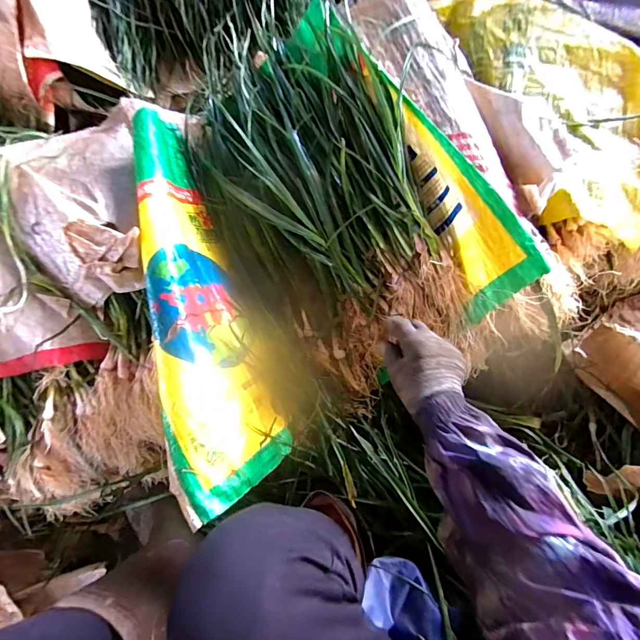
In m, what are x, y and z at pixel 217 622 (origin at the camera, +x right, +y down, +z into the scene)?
(-0.059, 0.175, 0.223)

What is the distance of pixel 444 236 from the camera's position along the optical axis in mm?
529

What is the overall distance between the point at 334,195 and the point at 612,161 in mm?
387

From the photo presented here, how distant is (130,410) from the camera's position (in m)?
0.522

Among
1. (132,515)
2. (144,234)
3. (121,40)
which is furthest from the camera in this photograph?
(121,40)

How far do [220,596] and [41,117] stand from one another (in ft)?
3.412

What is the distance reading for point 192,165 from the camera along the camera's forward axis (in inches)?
26.24

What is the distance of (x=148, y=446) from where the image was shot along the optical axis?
0.555 m

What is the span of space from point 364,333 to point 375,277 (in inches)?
3.28

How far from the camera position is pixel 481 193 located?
485 mm

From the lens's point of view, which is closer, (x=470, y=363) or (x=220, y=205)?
(x=470, y=363)

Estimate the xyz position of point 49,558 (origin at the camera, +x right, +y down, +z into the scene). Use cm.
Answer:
(-45.2, 39.7, 64.4)

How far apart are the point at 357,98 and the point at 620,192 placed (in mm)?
390

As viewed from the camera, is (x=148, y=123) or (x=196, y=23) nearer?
(x=148, y=123)

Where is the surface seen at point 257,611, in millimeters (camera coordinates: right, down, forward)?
(-36, 167, 221)

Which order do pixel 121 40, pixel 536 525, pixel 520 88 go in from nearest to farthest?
1. pixel 536 525
2. pixel 520 88
3. pixel 121 40

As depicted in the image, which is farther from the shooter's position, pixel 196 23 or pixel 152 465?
pixel 196 23

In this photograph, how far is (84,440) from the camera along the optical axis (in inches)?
20.59

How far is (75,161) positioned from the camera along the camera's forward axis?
67.3 centimetres

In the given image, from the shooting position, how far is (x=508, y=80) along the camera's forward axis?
601 millimetres

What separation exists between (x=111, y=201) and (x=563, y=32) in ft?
2.558

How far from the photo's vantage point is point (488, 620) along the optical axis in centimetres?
32.2

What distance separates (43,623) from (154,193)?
20.48 inches
